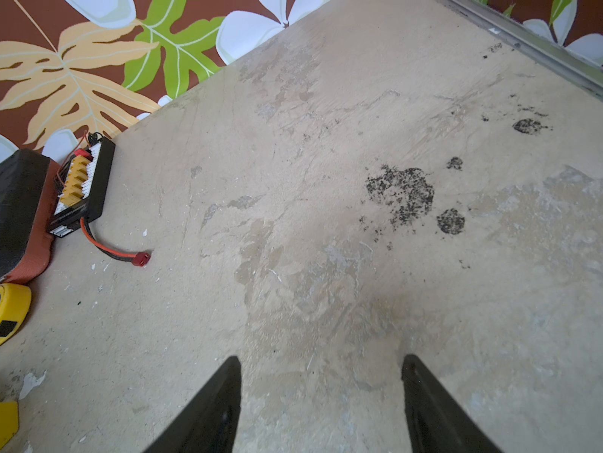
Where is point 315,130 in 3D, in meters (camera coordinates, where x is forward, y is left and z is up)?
(0.269, -0.016, 0.095)

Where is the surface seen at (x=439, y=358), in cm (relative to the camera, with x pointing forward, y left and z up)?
(14.7, -8.3, -7.4)

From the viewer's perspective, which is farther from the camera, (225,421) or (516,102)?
(516,102)

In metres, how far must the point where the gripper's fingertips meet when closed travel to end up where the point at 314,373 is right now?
0.087

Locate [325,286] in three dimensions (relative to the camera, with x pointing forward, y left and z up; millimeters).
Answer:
(192, -19, -43)

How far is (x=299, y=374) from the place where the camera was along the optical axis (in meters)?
0.174

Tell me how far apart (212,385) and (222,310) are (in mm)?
143

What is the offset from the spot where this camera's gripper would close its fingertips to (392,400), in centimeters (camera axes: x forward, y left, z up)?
(5.3, -4.8, -4.6)

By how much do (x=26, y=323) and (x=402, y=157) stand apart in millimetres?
433

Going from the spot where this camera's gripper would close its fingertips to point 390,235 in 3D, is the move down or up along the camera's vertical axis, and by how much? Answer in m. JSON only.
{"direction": "up", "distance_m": 0.044}

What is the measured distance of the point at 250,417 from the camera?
0.174 metres

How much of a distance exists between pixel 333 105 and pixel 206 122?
0.181 metres

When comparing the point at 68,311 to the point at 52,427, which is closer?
the point at 52,427

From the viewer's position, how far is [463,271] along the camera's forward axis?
0.526ft

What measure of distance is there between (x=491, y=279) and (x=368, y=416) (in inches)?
4.30

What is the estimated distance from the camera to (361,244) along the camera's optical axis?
0.641ft

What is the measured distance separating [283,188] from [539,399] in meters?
0.223

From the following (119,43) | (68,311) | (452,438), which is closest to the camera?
(452,438)

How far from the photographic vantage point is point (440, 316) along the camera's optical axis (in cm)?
15.5

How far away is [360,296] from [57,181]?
0.450 m

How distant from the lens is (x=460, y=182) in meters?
0.186

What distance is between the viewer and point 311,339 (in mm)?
180

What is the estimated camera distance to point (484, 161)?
0.186m

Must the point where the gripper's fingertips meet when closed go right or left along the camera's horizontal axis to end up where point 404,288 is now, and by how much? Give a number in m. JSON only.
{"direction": "right", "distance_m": 0.065}

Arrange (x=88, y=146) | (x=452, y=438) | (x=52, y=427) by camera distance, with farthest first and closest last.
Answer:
(x=88, y=146), (x=52, y=427), (x=452, y=438)

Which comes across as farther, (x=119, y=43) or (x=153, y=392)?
(x=119, y=43)

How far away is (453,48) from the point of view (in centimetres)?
24.6
